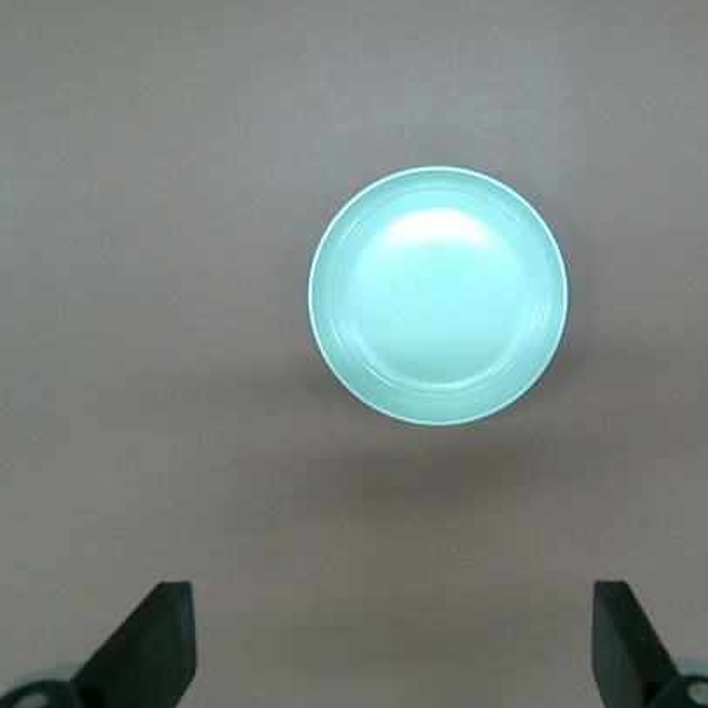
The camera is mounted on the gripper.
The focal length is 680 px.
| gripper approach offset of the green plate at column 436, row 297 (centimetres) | 37.7 |
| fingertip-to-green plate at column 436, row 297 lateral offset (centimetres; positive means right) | 0.9 |
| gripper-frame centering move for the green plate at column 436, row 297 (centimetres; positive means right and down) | (0.9, -6.4) |
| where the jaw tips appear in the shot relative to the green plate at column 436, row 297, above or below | below |
